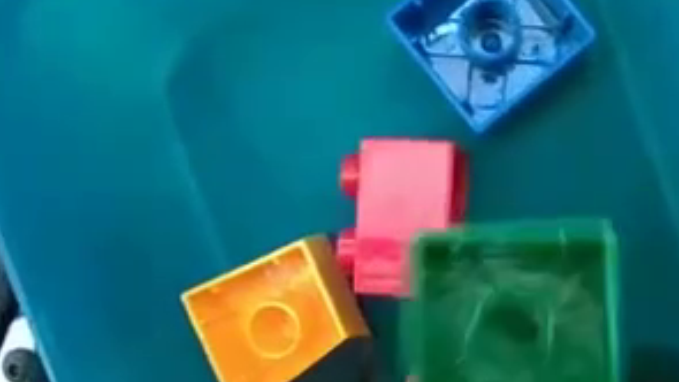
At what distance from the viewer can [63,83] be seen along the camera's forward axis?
0.545 ft

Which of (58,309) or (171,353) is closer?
(58,309)

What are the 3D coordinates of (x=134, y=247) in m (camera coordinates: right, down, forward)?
(-0.045, 0.013, 0.171)

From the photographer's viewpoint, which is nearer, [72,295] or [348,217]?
[72,295]

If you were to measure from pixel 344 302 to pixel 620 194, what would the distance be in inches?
2.77

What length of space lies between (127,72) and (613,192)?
4.72 inches

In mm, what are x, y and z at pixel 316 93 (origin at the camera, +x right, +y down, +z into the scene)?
(-5, -24, 188)

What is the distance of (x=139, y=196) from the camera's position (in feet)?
0.592

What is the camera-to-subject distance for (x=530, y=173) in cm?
17.7

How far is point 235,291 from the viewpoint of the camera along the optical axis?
0.550 feet

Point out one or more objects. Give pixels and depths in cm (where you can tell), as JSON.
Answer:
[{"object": "blue tray", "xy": [88, 123], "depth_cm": 17.1}, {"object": "green block", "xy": [516, 334]}]

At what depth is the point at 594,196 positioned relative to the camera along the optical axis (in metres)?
0.173

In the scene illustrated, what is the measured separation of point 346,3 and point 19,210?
89 mm

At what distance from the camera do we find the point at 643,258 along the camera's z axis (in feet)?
0.563

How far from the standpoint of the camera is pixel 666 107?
16.4 cm

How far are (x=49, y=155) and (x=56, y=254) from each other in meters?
0.022

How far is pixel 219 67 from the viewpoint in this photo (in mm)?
192

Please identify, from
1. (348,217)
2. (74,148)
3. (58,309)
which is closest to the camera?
(58,309)
